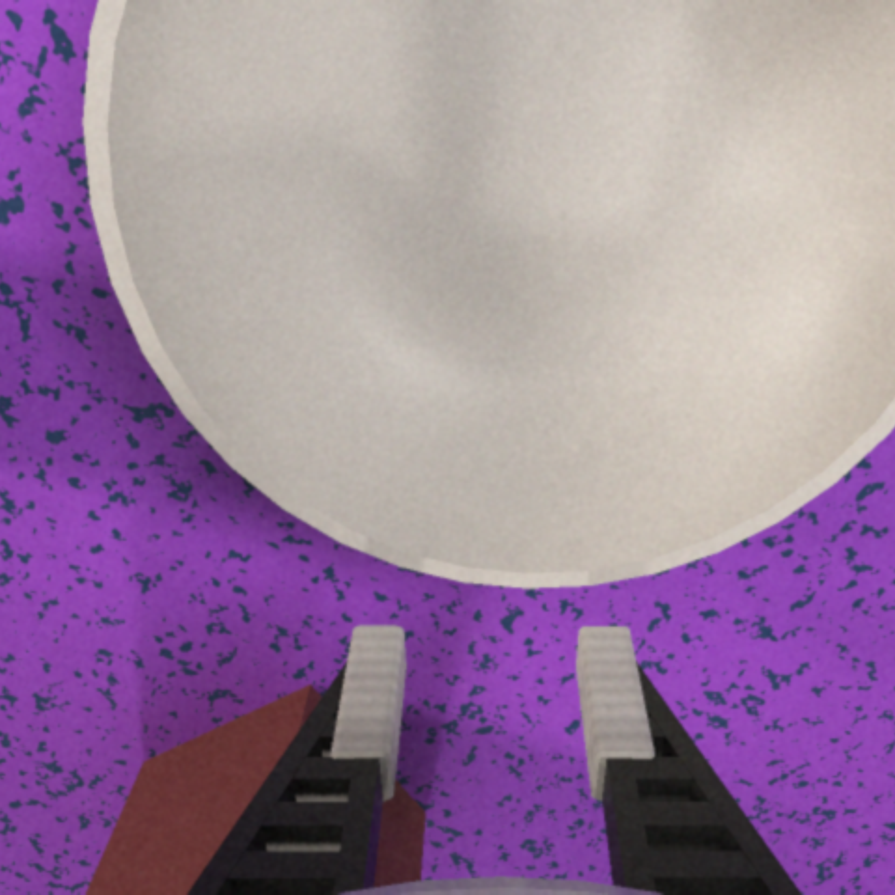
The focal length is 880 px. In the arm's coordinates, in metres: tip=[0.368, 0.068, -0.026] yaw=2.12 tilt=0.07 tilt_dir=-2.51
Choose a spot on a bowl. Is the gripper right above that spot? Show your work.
Bowl: pixel (550, 254)
Spot straight below the gripper: (490, 514)
Gap right in the picture ≈ 0.010 m
Gap up in the picture ≈ 0.055 m
Picture right, in the arm's axes = (cos(yaw), sin(yaw)) = (cos(2.12), sin(2.12)) = (-0.522, 0.853)
Picture up, in the arm's axes = (-sin(yaw), cos(yaw)) = (-0.853, -0.522)
Move = gap right × picture right + gap up × picture up = 0.010 × (-0.522, 0.853) + 0.055 × (-0.853, -0.522) = (-0.052, -0.020) m
Goal = tip + move = (0.368, 0.068) + (-0.052, -0.020) = (0.316, 0.048) m
Length of the move = √((-0.052)² + (-0.020)²) = 0.056 m
Lined up (within 0.02 m)? 0.056 ≥ 0.02, so no
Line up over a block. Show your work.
Block: pixel (213, 795)
Spot straight below the gripper: (490, 514)
Gap right in the picture ≈ -0.058 m
Gap up in the picture ≈ -0.057 m
Picture right, in the arm's axes = (cos(yaw), sin(yaw)) = (cos(2.12), sin(2.12)) = (-0.522, 0.853)
Picture up, in the arm's axes = (-sin(yaw), cos(yaw)) = (-0.853, -0.522)
Move = gap right × picture right + gap up × picture up = -0.058 × (-0.522, 0.853) + (-0.057) × (-0.853, -0.522) = (0.079, -0.020) m
Goal = tip + move = (0.368, 0.068) + (0.079, -0.020) = (0.447, 0.048) m
Length of the move = √(0.079² + (-0.020)²) = 0.081 m
Lined up already (within 0.02 m)? 0.081 ≥ 0.02, so no
